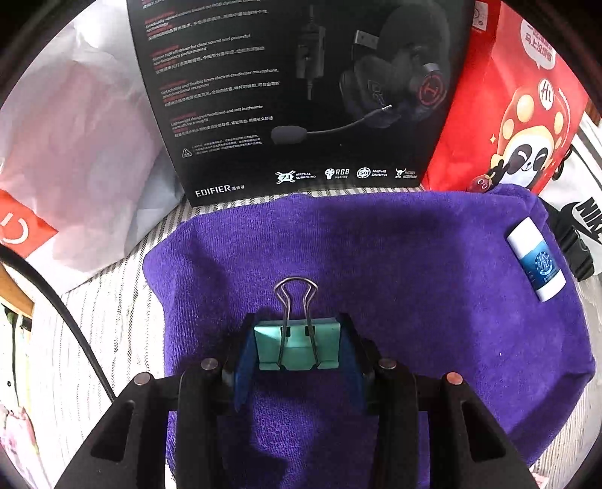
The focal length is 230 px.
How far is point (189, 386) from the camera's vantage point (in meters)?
0.063

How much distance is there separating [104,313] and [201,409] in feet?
0.475

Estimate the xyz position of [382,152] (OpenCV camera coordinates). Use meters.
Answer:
(0.065, -0.083, 0.154)

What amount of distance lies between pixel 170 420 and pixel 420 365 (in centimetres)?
13.3

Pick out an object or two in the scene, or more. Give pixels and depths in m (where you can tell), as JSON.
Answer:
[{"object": "purple towel", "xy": [414, 282], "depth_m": 0.137}, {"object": "white Miniso bag", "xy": [75, 151]}, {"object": "black headset box", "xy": [301, 94], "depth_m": 0.111}, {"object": "teal binder clip", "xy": [297, 346], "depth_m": 0.107}]

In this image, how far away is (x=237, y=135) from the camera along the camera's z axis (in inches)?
5.06

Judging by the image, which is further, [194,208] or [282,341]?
[194,208]

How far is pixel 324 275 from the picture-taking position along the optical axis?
13.9cm

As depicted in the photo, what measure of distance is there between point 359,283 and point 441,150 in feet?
0.443

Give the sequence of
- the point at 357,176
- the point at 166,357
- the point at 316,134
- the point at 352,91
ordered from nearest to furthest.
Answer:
the point at 166,357 < the point at 352,91 < the point at 316,134 < the point at 357,176

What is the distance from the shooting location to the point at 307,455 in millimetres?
89

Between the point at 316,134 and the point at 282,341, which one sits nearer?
the point at 282,341

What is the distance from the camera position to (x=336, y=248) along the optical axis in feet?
0.462

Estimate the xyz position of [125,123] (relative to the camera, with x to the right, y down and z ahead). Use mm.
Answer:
(-104, -84, 92)

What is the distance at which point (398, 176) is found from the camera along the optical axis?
177 mm

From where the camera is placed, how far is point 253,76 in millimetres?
96

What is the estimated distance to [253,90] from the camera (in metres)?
0.104

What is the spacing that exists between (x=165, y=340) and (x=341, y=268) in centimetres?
10.8
